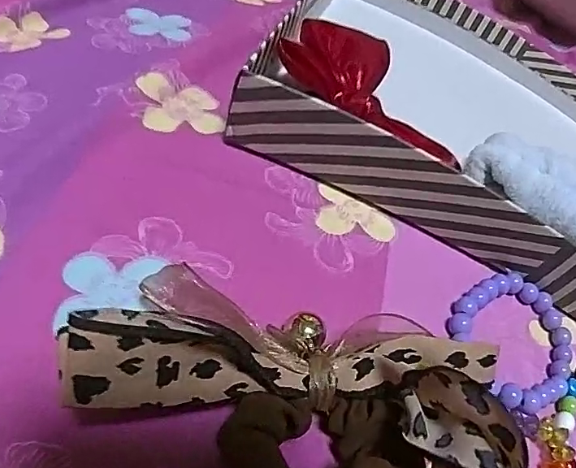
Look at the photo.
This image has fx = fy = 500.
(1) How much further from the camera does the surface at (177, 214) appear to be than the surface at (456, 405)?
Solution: Approximately 2.9 in
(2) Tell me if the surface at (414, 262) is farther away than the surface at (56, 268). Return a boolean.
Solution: True
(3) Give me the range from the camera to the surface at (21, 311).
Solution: Approximately 5.6 in
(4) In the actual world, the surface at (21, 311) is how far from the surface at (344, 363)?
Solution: Approximately 4.0 in
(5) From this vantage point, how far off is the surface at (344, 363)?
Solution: Approximately 5.5 in
